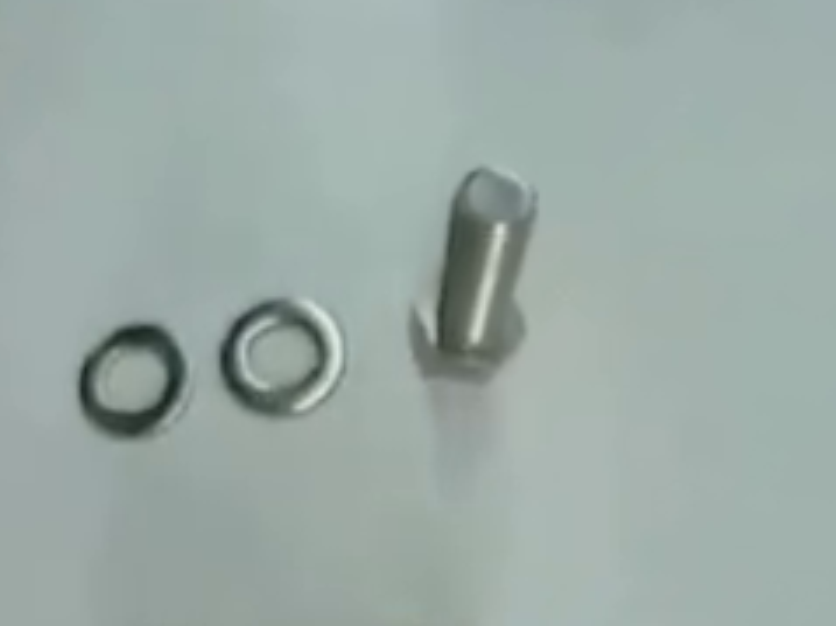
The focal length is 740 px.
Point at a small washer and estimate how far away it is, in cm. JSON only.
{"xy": [281, 313], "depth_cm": 21.9}
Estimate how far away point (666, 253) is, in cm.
24.2
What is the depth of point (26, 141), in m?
0.24
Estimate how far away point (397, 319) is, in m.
0.22
